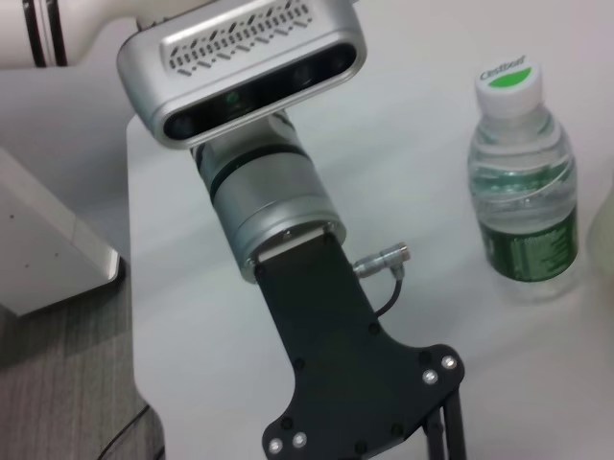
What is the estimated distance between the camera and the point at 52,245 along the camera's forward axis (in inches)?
55.17

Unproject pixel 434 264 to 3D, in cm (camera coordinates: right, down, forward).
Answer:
(9.3, 2.6, 44.9)

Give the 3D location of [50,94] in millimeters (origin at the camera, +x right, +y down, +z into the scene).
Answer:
(-325, -169, 725)

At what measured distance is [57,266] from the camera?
1.462m

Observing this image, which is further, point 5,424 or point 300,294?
point 5,424

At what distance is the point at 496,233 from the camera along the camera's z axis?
354 mm

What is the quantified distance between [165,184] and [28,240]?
0.895m

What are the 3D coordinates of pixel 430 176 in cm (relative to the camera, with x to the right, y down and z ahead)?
(10.1, -4.7, 50.4)

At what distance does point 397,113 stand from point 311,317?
347 mm

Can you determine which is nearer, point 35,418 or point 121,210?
point 121,210

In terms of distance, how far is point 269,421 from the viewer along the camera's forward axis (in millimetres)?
420

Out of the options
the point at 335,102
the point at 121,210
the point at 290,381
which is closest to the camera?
the point at 290,381

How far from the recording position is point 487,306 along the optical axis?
1.355 ft

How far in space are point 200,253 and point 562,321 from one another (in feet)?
1.047

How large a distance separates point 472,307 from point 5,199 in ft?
3.799

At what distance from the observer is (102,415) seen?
135.8 centimetres

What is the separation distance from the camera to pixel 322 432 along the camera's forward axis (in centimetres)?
24.4

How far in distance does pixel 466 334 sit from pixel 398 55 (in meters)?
0.336

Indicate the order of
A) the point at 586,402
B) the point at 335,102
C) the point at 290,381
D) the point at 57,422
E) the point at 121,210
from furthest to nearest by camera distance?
the point at 57,422, the point at 121,210, the point at 335,102, the point at 290,381, the point at 586,402

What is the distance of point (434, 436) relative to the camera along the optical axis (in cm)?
24.7

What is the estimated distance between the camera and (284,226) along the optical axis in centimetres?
27.9

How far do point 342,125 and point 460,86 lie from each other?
119 mm
